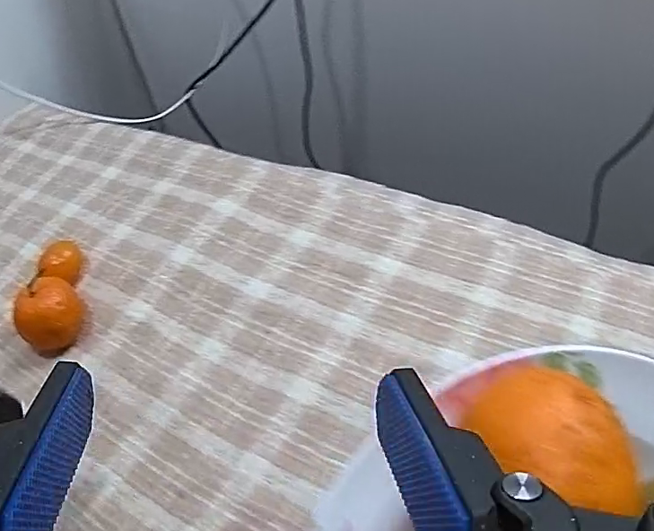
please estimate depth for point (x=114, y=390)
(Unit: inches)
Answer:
The depth is 9 in.
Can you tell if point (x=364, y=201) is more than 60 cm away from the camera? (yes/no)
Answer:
no
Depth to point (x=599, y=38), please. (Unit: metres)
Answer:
About 0.31 m from the camera.
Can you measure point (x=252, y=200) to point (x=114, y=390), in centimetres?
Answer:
Just about 13 cm.
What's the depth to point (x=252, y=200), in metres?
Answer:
Depth: 0.30 m.
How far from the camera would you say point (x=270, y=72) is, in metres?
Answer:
Roughly 0.47 m from the viewpoint.
